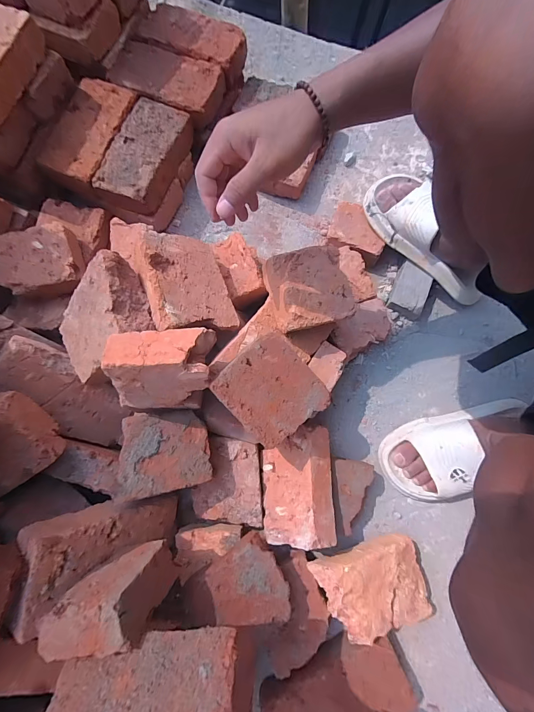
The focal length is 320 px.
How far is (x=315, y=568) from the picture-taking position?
452 mm

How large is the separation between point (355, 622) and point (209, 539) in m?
0.225

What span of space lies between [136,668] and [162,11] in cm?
100.5

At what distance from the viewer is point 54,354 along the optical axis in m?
0.431

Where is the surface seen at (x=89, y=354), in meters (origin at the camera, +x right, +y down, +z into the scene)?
(-0.229, -0.002, 0.413)

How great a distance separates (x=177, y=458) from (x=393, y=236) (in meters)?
0.487

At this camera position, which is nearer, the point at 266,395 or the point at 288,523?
the point at 266,395

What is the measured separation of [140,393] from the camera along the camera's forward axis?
376 mm

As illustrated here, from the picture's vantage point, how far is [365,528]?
0.515 meters

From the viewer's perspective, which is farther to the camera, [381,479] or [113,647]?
[381,479]

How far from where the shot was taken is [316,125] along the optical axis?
0.276 meters

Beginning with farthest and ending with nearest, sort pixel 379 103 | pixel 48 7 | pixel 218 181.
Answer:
pixel 48 7, pixel 218 181, pixel 379 103

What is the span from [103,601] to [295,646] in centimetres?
29.4

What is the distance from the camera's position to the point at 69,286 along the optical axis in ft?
1.685

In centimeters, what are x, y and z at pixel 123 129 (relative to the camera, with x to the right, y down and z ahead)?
(-25.0, -39.3, 55.5)

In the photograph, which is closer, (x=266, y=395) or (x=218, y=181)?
(x=218, y=181)

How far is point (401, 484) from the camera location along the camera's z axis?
1.657ft

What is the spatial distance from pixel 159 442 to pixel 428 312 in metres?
0.498

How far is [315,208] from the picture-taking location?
625mm

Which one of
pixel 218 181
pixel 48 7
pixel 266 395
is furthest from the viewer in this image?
pixel 48 7

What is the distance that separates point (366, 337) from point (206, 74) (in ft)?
1.797

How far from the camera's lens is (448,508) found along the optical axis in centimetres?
51.3

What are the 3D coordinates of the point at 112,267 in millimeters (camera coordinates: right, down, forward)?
(-181, -103, 374)
